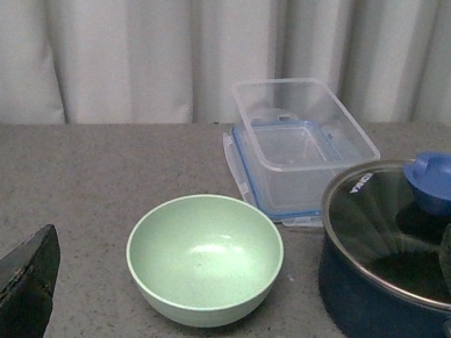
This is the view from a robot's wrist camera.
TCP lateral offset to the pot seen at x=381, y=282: Right by 115 mm.
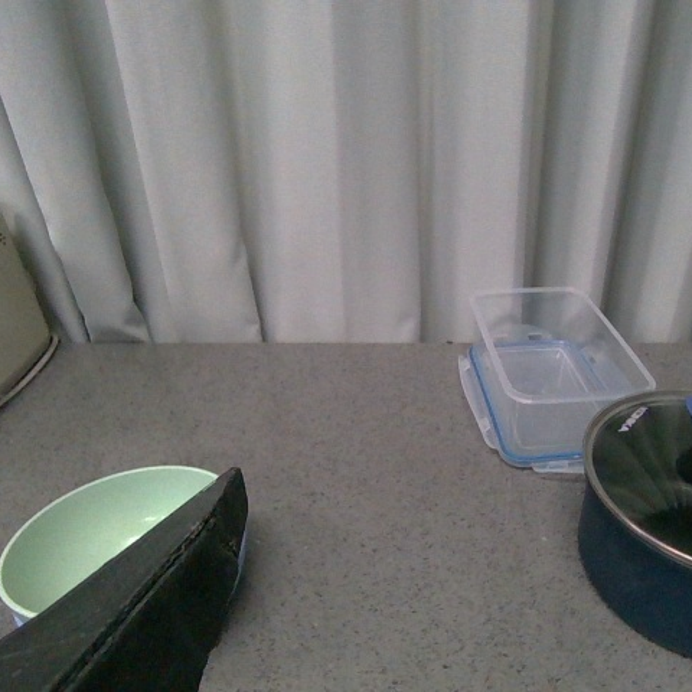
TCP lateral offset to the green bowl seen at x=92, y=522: Left by 233 mm.
